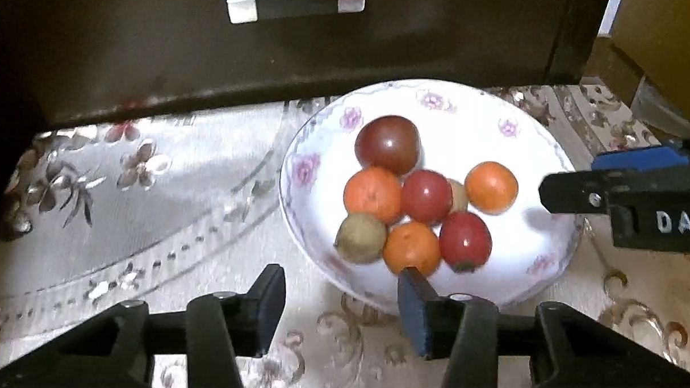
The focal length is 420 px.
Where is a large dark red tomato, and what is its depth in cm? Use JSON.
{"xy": [389, 140], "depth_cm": 24.6}
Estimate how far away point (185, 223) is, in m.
0.25
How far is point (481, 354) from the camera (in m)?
0.07
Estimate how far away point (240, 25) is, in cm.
27.8
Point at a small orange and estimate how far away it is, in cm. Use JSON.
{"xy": [411, 245], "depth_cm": 21.1}
